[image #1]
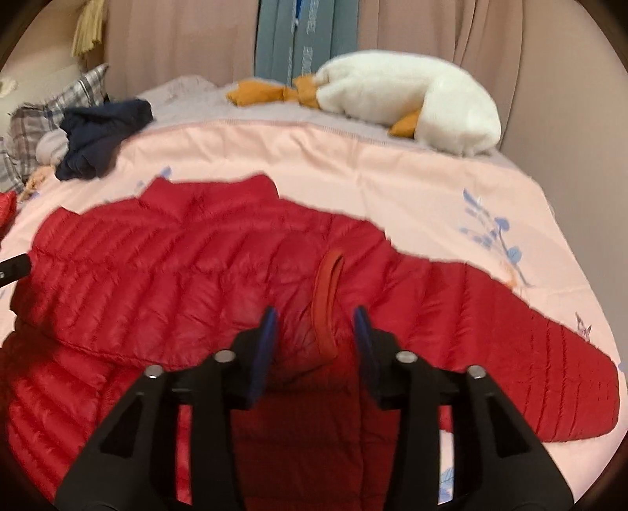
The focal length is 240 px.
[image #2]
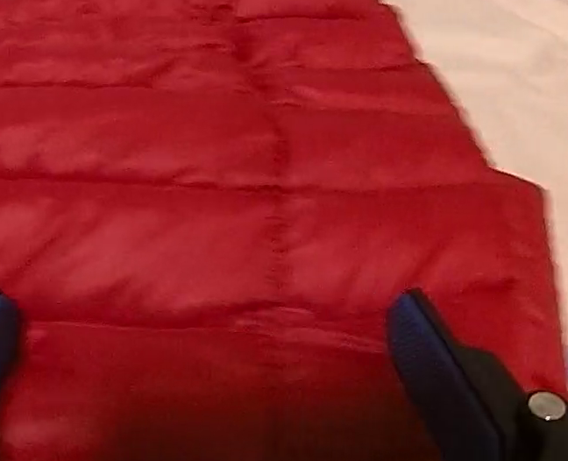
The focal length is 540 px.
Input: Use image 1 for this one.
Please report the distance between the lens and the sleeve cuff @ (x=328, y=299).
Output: approximately 6.3 inches
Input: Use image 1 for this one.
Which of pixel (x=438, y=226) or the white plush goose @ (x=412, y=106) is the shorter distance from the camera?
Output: pixel (x=438, y=226)
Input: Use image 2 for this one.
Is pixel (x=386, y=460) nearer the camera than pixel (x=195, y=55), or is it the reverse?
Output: pixel (x=386, y=460)
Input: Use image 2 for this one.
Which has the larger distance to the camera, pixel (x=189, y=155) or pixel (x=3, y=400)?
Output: pixel (x=189, y=155)
